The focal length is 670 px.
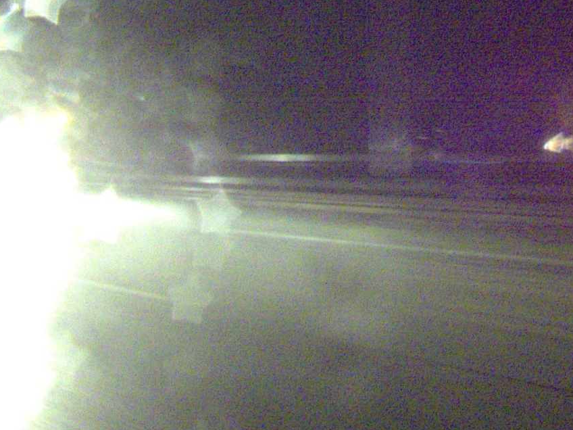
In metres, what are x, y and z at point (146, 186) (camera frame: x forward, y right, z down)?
(15.06, -3.18, -0.61)

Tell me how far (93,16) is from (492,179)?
198 ft

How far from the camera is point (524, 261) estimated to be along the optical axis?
30.3 ft

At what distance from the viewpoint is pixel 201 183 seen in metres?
14.0

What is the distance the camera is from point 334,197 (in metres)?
11.6

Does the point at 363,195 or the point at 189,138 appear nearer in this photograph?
the point at 363,195

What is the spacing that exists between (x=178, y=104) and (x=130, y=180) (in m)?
34.4

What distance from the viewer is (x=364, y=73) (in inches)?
2082

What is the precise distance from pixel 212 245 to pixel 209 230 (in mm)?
1677

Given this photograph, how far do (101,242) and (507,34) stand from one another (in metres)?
41.6

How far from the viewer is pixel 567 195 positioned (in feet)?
31.6

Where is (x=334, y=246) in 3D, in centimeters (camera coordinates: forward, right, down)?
(1072, 73, 46)

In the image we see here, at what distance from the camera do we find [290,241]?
11.4 metres

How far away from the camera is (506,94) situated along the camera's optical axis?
42960mm

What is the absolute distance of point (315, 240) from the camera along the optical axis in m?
11.1

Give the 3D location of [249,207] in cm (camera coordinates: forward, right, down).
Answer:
(1338, -75, -14)

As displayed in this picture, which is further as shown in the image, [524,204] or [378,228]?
[378,228]

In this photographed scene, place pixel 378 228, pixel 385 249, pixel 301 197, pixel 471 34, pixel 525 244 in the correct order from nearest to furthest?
pixel 525 244 < pixel 385 249 < pixel 378 228 < pixel 301 197 < pixel 471 34

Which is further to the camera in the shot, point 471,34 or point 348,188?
point 471,34

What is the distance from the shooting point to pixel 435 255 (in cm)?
984

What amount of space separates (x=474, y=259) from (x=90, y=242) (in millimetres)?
6191

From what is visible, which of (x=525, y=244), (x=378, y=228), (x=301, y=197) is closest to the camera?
(x=525, y=244)

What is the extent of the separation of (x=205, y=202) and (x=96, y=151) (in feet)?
129
